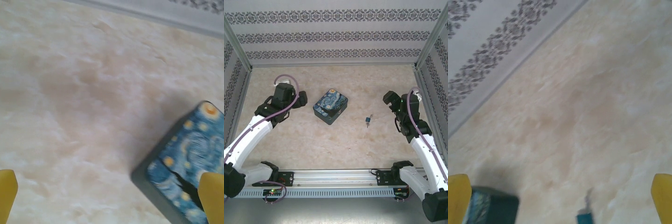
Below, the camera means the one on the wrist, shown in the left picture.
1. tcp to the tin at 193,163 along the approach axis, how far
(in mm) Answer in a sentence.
The approach depth from the fingertips to the tin at 193,163 is about 130 mm.
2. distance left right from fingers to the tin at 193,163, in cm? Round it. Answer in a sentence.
The left/right gap between the gripper fingers and the tin at 193,163 measures 12 cm to the right.
